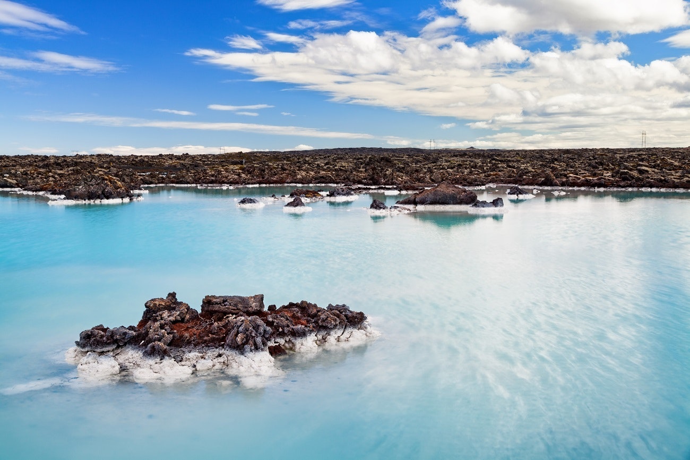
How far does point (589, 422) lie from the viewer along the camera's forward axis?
6.35m

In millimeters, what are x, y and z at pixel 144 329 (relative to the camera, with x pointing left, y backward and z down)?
(3364, -8312, 1666)

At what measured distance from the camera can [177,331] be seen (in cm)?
837

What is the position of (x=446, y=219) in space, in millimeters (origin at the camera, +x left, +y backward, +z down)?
(-5423, -26484, -552)

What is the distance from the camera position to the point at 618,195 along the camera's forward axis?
4028cm

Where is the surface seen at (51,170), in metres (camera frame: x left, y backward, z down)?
(38.50, -65.06, -7.76)

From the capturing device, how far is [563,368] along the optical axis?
7922 mm

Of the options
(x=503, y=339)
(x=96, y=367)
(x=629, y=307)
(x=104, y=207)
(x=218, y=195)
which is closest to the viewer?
(x=96, y=367)

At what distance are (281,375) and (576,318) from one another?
21.5ft

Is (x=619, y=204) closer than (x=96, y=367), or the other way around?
(x=96, y=367)

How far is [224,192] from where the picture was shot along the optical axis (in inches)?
2019

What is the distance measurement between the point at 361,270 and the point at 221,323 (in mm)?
6688

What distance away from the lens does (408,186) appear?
152 feet

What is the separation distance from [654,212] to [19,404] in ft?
104

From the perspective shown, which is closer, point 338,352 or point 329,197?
point 338,352

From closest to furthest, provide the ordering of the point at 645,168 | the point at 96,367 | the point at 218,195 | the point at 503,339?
the point at 96,367, the point at 503,339, the point at 218,195, the point at 645,168

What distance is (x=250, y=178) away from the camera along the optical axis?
2502 inches

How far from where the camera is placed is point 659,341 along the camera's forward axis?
9.26 metres

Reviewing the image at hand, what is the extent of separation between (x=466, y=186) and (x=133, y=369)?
4557 centimetres

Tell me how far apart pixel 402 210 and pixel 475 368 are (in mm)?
22622

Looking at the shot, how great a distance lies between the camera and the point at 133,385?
718cm

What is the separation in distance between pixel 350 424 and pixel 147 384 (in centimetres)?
308

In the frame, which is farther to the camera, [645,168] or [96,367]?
[645,168]
